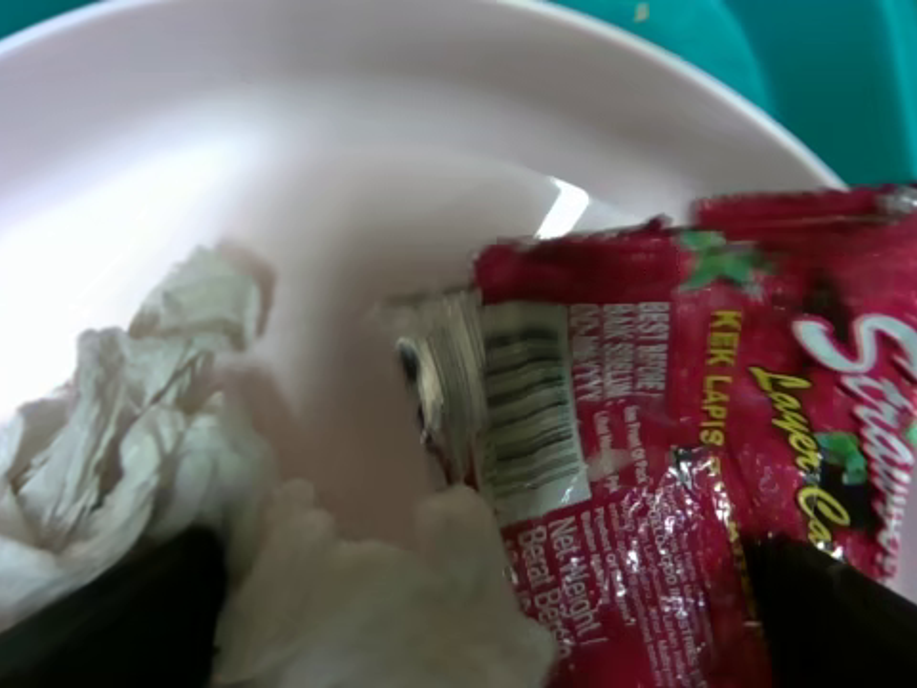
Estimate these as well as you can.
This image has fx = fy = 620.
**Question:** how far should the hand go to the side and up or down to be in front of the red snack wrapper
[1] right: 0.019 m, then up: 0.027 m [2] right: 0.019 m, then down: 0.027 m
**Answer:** [1] right: 0.019 m, then up: 0.027 m

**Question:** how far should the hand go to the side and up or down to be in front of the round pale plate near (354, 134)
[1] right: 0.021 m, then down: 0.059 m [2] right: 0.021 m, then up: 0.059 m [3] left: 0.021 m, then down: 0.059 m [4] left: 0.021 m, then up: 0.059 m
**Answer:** [4] left: 0.021 m, then up: 0.059 m

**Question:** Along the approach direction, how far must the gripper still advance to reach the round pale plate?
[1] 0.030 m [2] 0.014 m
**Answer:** [1] 0.030 m

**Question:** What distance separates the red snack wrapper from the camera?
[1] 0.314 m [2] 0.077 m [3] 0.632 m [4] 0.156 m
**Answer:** [2] 0.077 m

